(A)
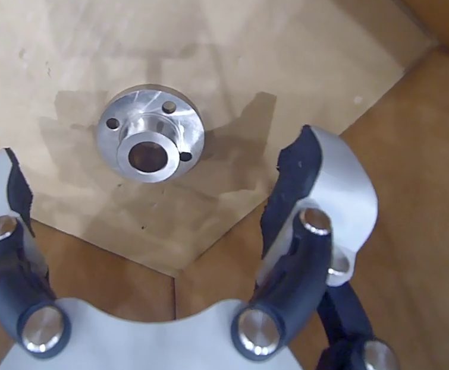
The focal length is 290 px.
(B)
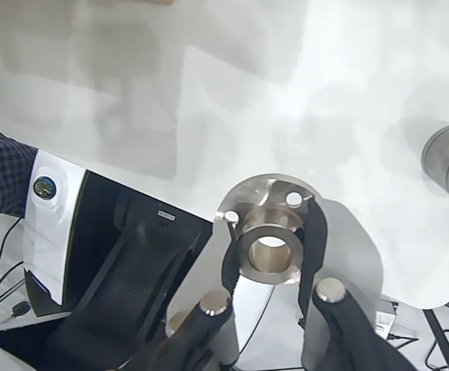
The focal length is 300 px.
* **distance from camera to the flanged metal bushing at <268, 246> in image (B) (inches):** 5.2
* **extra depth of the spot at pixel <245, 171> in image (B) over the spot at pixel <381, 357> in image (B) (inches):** 9.1
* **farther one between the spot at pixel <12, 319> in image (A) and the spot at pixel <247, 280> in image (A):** spot at pixel <247, 280> in image (A)
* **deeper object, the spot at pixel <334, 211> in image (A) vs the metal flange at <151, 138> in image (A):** metal flange at <151, 138> in image (A)
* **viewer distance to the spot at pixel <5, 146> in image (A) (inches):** 5.4
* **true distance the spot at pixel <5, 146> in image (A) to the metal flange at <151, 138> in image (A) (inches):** 3.5
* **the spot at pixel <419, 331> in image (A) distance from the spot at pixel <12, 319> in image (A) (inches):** 4.8
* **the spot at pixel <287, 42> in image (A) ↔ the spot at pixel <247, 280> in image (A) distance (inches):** 5.1
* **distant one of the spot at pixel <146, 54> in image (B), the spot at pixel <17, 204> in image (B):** spot at pixel <17, 204> in image (B)
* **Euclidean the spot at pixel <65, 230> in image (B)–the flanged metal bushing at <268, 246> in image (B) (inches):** 26.2
